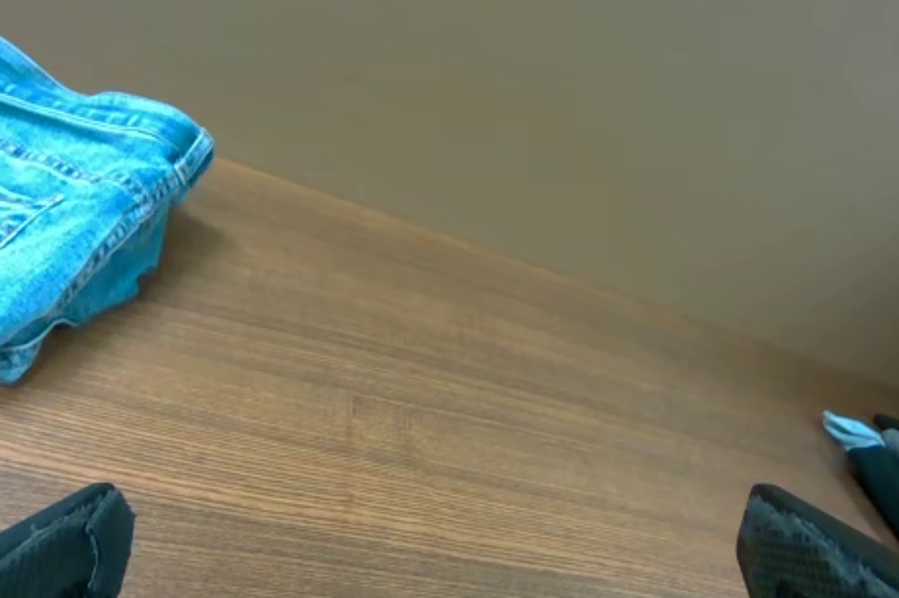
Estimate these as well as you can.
the denim @ (0, 182) left-right relation to gripper	Left.
